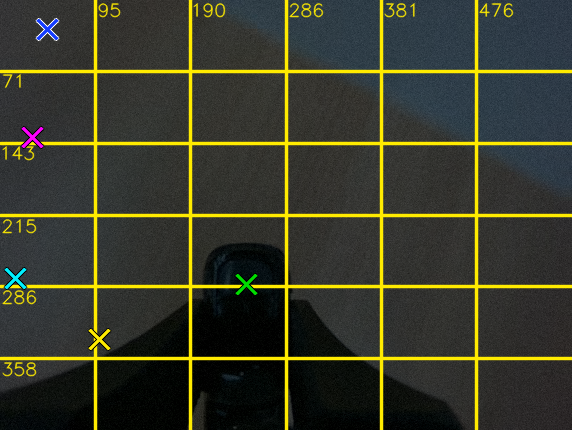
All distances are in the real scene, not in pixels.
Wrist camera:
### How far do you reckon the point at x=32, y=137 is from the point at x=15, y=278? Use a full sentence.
A string stretched from the point at x=32, y=137 to the point at x=15, y=278 would measure 7.8 centimetres.

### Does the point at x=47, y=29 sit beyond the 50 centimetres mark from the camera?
no

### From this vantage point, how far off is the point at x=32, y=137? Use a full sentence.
The depth of the point at x=32, y=137 is 19.3 centimetres.

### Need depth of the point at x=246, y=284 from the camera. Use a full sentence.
The camera's distance to the point at x=246, y=284 comes out to 10.7 centimetres.

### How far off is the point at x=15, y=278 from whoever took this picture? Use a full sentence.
The depth at the point at x=15, y=278 is 17.7 centimetres.

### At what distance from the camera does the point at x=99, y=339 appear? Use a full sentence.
The camera's distance to the point at x=99, y=339 comes out to 17.9 centimetres.

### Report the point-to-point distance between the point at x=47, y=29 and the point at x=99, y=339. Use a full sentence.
The direct distance between the point at x=47, y=29 and the point at x=99, y=339 works out to 18.5 centimetres.

